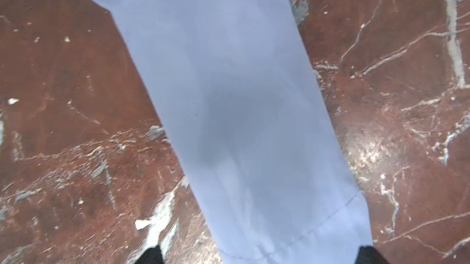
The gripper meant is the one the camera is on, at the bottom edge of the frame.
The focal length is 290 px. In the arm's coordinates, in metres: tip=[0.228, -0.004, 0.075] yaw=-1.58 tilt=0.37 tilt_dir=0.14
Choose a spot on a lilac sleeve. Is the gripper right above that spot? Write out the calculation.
Lilac sleeve: pixel (232, 95)
Where the gripper would land: (264, 211)
Error right in the image ≈ -0.014 m
Error up in the image ≈ 0.050 m
Image right, in the arm's axes = (cos(yaw), sin(yaw)) = (cos(-1.58), sin(-1.58)) = (-0.009, -1.000)
Image up, in the arm's axes = (-sin(yaw), cos(yaw)) = (1.000, -0.009)
Move = error right × image right + error up × image up = -0.014 × (-0.009, -1.000) + 0.050 × (1.000, -0.009) = (0.050, 0.014) m
Goal = tip + move = (0.228, -0.004) + (0.050, 0.014) = (0.278, 0.010) m
Distance to move = √(0.050² + 0.014²) = 0.052 m
Lined up (within 0.02 m)? 0.052 ≥ 0.02, so no
